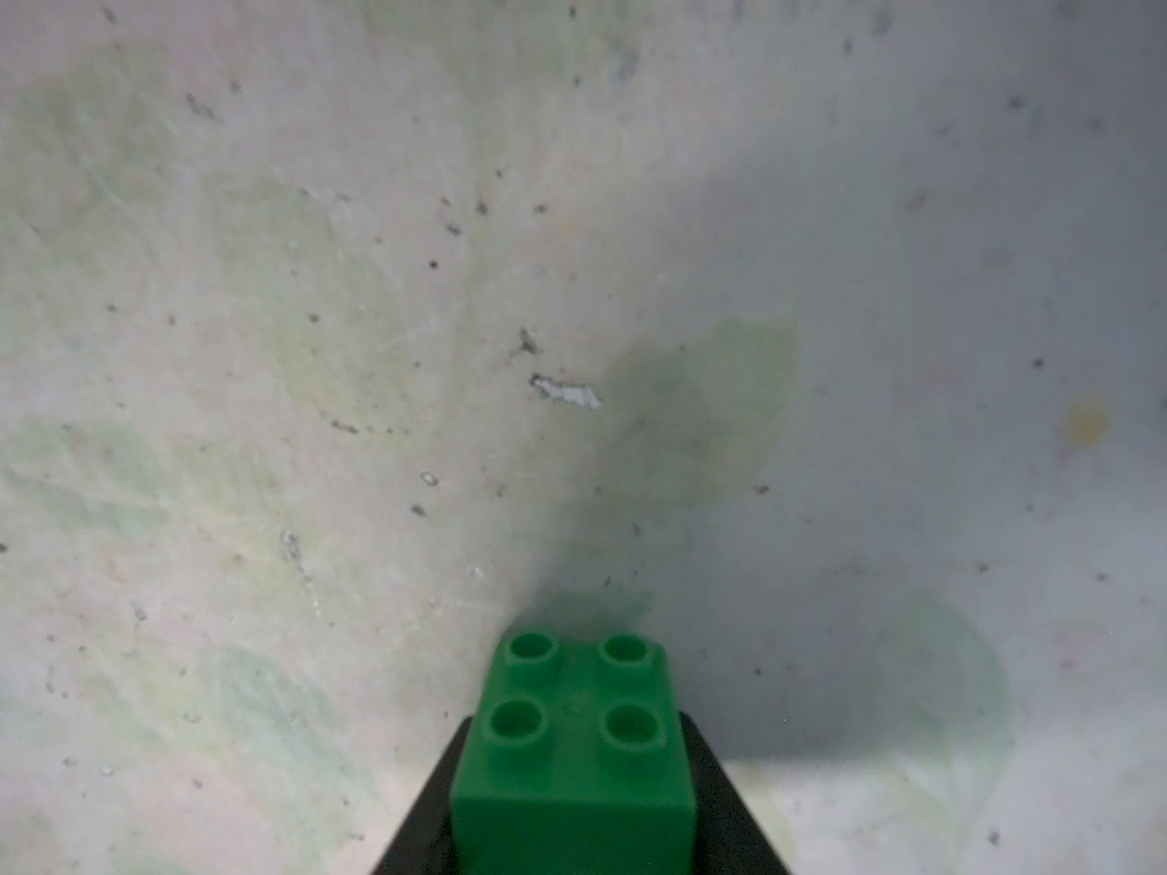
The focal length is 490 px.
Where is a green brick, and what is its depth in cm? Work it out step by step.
Pixel: (570, 791)
Edges: (462, 753), (685, 753)
Size in pixels = 685 - 462 = 223 px
Actual size ~ 3.2 cm
Depth = focal length * actual size / size in pixels = 490 * 3.2 / 223 = 7.0 cm
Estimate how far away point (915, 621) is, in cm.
8.7
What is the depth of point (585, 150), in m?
0.07
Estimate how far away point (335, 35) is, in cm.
7.0
